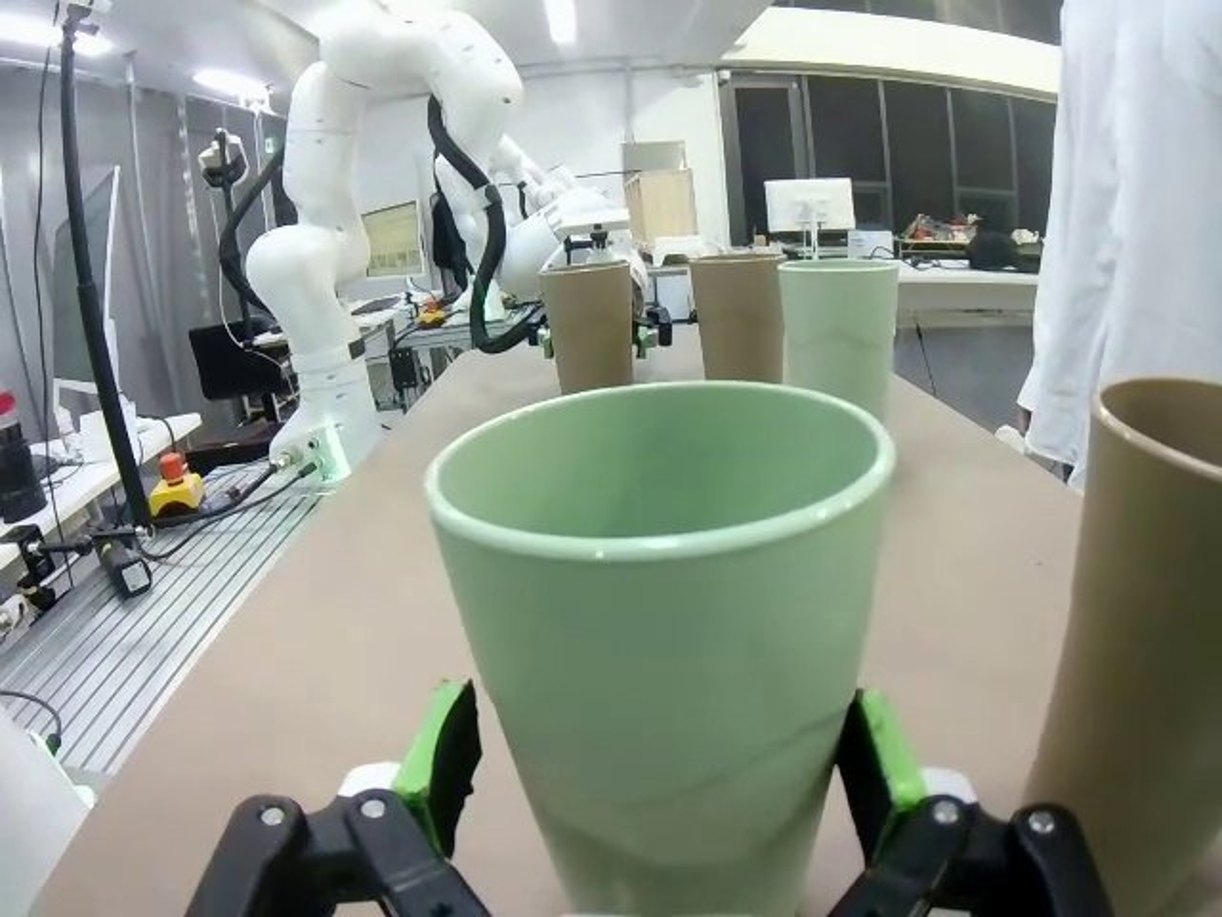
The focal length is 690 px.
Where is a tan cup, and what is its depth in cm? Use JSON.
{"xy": [587, 297], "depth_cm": 60.2}
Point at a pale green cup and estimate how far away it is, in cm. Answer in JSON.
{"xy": [659, 549], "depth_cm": 8.0}
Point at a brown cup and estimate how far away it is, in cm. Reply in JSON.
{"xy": [1131, 746], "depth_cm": 11.8}
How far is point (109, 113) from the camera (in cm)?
286.0
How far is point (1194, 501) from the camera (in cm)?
9.5
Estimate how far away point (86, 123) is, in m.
2.682
